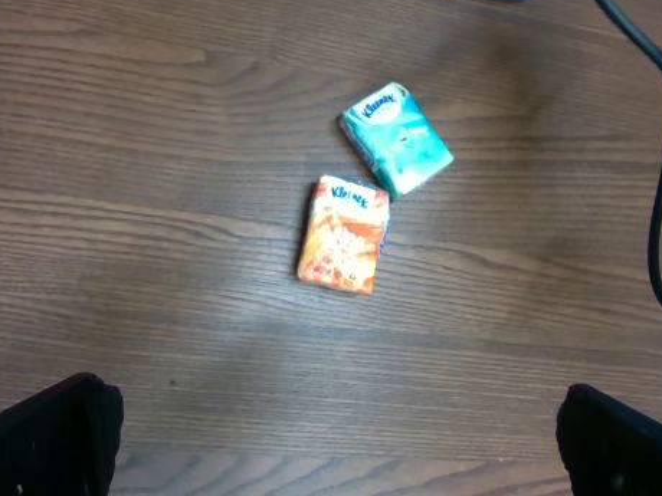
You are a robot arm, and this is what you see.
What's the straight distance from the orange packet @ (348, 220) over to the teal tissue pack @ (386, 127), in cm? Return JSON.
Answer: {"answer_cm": 7.6}
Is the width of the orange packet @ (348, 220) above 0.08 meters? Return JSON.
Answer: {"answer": false}
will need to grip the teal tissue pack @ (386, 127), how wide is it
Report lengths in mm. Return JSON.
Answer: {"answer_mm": 56}
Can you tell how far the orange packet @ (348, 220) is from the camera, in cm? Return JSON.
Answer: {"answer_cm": 31.9}
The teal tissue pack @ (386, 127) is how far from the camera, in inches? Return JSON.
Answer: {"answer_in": 13.3}
